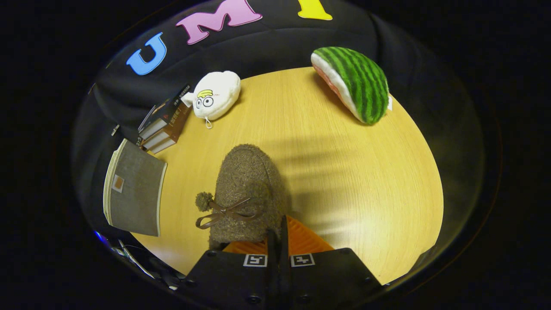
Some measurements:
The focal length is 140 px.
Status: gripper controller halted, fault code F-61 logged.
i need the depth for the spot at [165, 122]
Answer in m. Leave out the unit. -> 0.297
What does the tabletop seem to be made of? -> It seems to be made of light-coloured wood.
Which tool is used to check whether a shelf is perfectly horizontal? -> A spirit level
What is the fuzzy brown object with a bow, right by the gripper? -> It is a slipper or soft shoe.
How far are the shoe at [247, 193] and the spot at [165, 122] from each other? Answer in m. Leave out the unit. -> 0.385
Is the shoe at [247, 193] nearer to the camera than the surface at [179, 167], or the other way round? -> shoe at [247, 193]
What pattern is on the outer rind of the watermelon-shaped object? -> Dark and light green stripes
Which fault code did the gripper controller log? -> The gripper controller logged fault code F-61.
